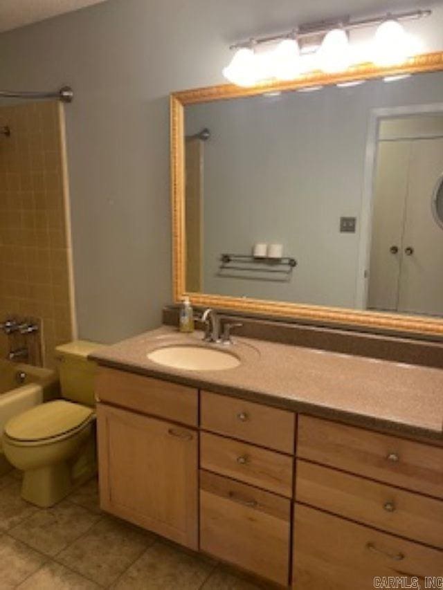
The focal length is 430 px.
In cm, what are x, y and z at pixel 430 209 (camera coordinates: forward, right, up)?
(150, 74, 30)

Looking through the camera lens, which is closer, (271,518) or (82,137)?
(271,518)

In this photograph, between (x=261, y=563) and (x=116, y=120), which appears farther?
(x=116, y=120)

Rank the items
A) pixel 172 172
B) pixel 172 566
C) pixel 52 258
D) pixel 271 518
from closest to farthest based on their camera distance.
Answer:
pixel 271 518 < pixel 172 566 < pixel 172 172 < pixel 52 258

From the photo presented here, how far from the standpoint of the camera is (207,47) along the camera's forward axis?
5.77 feet

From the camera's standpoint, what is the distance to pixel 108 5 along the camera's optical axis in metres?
1.95

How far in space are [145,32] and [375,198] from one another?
1258 mm

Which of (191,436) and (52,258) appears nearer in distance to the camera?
(191,436)

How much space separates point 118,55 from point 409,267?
1599 mm

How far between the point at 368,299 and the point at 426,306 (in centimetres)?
20

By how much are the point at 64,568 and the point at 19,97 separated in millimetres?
2142

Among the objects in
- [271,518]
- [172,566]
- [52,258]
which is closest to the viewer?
[271,518]

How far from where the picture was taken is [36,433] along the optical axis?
1.82m

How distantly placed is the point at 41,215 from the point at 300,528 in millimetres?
1998

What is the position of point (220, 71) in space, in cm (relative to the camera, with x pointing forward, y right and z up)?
(175, 0, 92)

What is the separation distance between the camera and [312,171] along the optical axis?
65.6 inches

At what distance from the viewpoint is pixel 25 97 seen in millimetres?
2176

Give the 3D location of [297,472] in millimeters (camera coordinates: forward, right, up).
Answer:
(1294, 232, -538)

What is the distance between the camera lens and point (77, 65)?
6.91 feet

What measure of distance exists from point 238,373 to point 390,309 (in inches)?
24.5

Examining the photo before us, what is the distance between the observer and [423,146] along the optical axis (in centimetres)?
148

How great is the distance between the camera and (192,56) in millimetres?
1798

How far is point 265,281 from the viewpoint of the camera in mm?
1828
